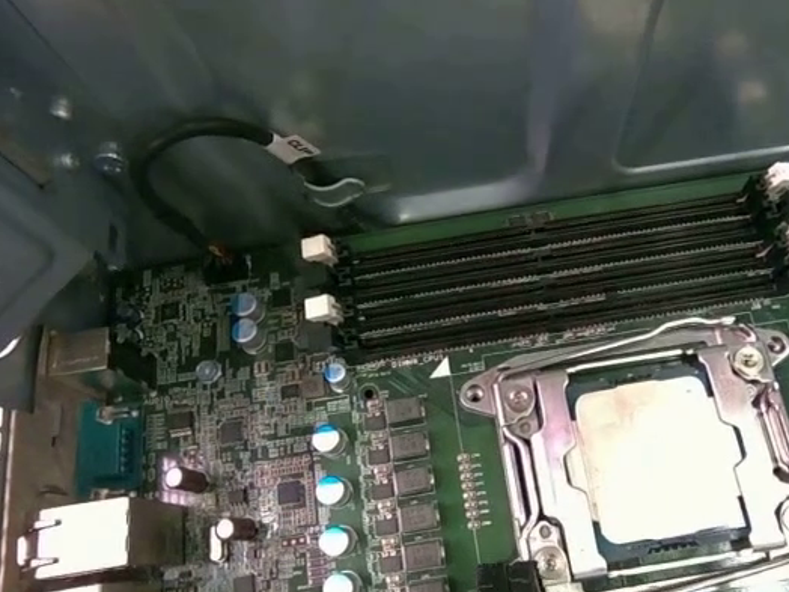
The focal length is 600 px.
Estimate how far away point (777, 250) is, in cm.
18.6
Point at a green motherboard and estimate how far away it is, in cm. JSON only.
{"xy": [261, 437], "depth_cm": 18.2}
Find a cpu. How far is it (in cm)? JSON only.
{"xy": [658, 461], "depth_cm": 16.7}
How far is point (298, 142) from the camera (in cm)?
16.2
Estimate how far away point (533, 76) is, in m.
0.154
